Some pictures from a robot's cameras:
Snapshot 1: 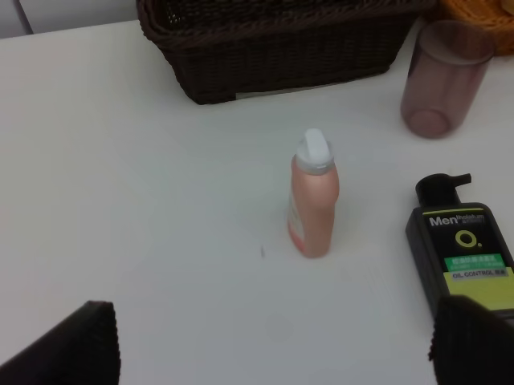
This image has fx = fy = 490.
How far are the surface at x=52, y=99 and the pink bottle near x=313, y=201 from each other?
about 34.9 cm
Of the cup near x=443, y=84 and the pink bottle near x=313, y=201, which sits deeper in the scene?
the cup
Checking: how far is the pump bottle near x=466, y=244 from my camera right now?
about 37.7 cm
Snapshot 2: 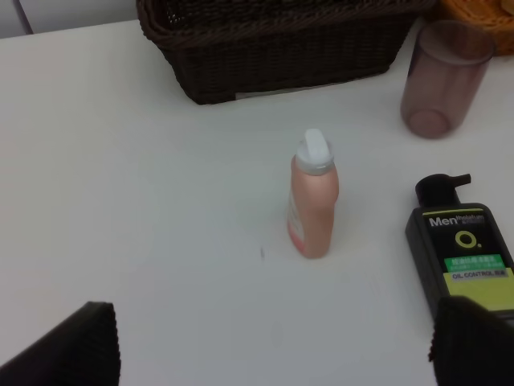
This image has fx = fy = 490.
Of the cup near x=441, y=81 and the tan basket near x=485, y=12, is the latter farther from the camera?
yep
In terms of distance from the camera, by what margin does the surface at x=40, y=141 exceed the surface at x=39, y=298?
about 10.5 cm
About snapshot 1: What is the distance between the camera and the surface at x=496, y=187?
about 46.0 cm
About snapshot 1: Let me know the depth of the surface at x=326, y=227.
about 38.3 cm
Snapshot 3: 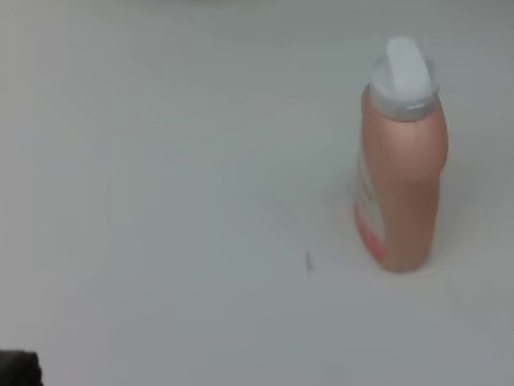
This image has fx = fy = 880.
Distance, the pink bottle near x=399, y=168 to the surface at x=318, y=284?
about 8.8 cm
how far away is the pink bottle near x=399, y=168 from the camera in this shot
about 35.4 cm
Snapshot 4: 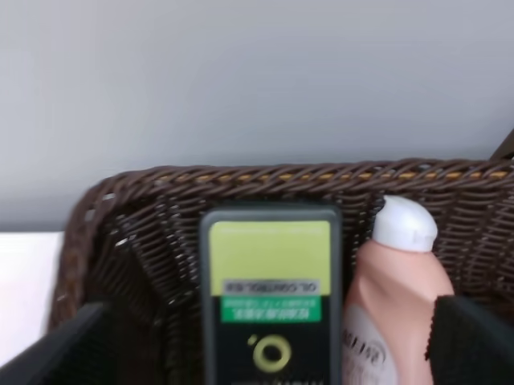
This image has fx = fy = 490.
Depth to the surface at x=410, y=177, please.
about 24.4 cm
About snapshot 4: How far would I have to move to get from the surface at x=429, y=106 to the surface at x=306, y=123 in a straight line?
about 6.7 cm
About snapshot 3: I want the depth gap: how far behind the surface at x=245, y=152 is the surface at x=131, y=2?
about 7.0 cm
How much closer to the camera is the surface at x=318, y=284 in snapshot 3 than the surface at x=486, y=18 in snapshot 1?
12.3 cm
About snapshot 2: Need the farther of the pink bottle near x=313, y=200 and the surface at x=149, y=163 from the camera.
the surface at x=149, y=163
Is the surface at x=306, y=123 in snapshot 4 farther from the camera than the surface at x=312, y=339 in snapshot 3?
nope
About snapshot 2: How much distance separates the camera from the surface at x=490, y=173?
about 47.1 cm
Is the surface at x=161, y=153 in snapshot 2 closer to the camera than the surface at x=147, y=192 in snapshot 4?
nope
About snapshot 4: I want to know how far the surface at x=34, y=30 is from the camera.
about 23.8 cm
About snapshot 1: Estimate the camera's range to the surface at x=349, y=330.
about 38.1 cm
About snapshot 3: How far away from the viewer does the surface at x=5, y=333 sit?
about 41.6 cm
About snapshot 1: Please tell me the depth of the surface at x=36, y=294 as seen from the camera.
about 40.6 cm
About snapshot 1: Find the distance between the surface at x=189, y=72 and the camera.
about 49.0 cm
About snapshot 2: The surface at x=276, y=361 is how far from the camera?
about 36.8 cm
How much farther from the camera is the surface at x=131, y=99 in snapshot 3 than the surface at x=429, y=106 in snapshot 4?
22.6 cm
